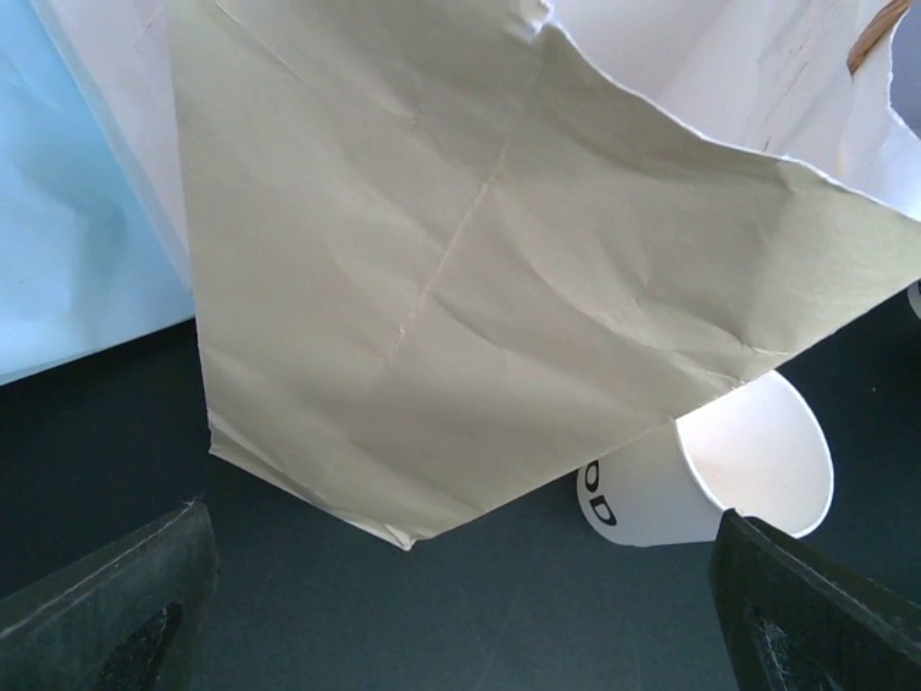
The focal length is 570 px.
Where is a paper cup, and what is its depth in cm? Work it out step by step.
Position in the image: (750, 454)
Edge pixels: (614, 540), (822, 436)
Apparent size = √((822 - 614)² + (540 - 436)²) = 233 px
Actual size ≈ 12.0 cm
Depth = focal length · actual size / apparent size = 570 · 12.0 / 233 = 29.4 cm
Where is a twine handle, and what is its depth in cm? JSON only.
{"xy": [881, 25], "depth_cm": 10.1}
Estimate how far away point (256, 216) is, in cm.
11.6
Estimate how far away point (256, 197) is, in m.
0.11
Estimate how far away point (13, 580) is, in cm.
22.8
